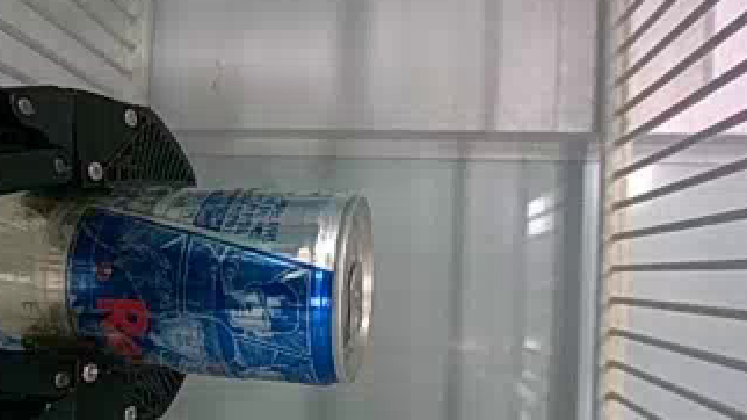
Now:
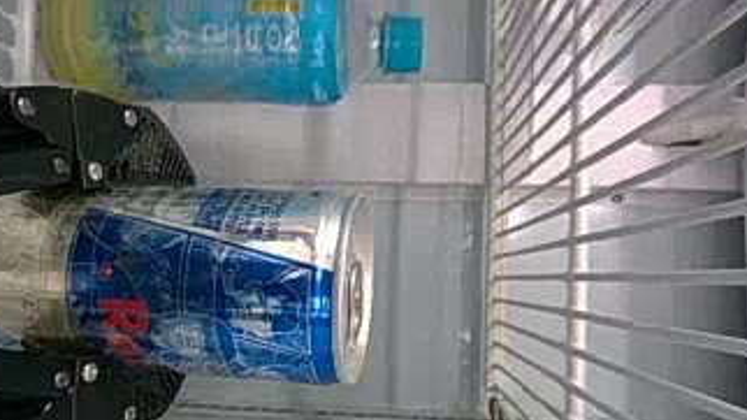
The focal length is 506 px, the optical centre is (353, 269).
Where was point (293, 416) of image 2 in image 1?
out of view
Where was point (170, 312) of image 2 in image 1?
moved
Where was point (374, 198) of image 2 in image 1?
[432, 156]
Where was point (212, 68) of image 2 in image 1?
out of view
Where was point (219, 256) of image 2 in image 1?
moved
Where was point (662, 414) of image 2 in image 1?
out of view
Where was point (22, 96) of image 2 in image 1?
on the gripper
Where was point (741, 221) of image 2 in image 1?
out of view
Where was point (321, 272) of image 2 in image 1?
moved
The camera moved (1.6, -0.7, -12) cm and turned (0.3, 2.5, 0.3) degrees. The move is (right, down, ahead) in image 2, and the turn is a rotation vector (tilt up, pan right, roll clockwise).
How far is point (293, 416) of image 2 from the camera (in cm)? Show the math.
Same point in image 1: out of view, so can't triangulate
Estimated depth ~ 39.3 cm
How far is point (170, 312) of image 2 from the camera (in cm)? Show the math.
Same point in image 1: it moved, so can't triangulate
Estimated depth ~ 12.7 cm
